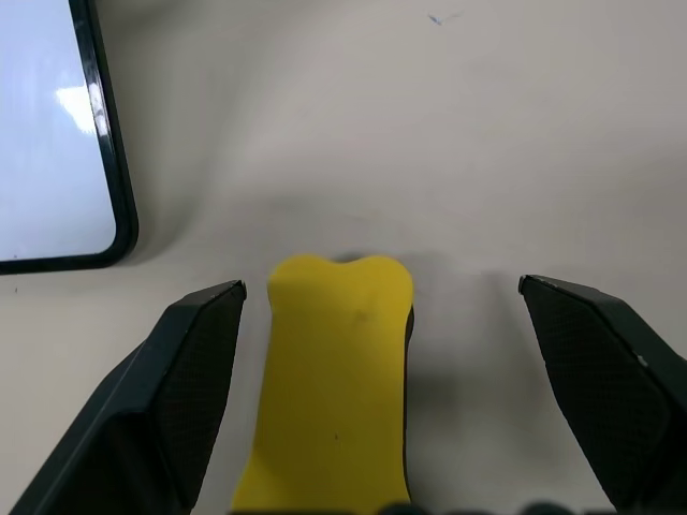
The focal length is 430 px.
Which object has the greater depth, the spot at (323, 196) or the spot at (625, 484)? Answer: The spot at (323, 196)
Tell me the distance from the viewpoint to the spot at (370, 158). Answer in inches. Answer: Approx. 4.8 in
So is the spot at (306, 191) further from the camera than 10 in, would you say? (Y/N) Answer: N
Please tell me the depth of the spot at (471, 475) as seen from the camera. Answer in inches. Answer: Approx. 3.9 in
Please report the distance between the lens and the spot at (221, 392). Answer in inches. Answer: Approx. 3.2 in
